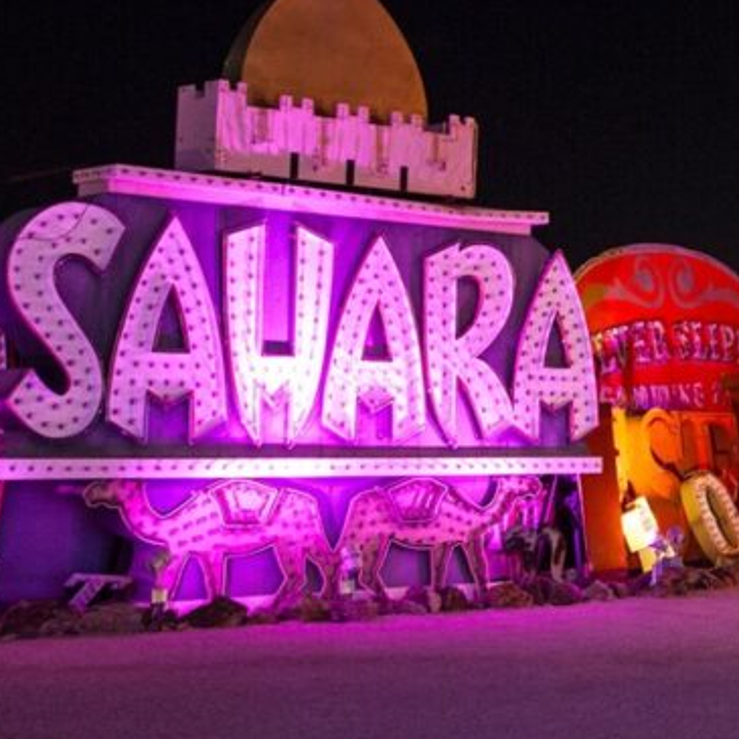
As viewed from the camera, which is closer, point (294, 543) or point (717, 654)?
point (717, 654)

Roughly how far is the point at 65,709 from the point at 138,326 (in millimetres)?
5478

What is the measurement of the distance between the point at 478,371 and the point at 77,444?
4872 mm

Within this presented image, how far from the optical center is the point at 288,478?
16.8 metres

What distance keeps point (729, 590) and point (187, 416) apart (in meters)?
7.11

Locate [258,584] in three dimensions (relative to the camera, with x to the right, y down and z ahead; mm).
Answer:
(-1039, 1992, 16755)

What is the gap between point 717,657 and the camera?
44.9 feet

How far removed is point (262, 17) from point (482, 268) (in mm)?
3391

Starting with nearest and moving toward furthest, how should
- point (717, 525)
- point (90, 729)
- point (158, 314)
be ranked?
point (90, 729) < point (158, 314) < point (717, 525)

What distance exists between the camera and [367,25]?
1811 cm

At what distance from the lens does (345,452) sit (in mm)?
17044

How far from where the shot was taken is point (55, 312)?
48.4 feet

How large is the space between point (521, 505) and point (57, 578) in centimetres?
548

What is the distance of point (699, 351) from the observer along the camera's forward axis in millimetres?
24472

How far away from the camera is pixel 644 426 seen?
21884mm

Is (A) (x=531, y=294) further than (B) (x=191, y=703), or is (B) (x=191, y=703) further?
(A) (x=531, y=294)

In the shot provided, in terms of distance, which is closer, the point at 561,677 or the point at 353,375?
the point at 561,677

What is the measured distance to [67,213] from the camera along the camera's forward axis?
14844 mm

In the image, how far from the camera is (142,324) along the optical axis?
1552 centimetres

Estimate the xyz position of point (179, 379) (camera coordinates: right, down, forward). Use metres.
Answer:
(-1.69, 0.09, 15.82)

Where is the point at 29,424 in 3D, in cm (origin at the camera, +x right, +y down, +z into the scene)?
(-278, 45, 1460)

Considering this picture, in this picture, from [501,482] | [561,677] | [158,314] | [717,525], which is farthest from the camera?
[717,525]

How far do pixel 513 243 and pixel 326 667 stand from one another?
7.20 metres
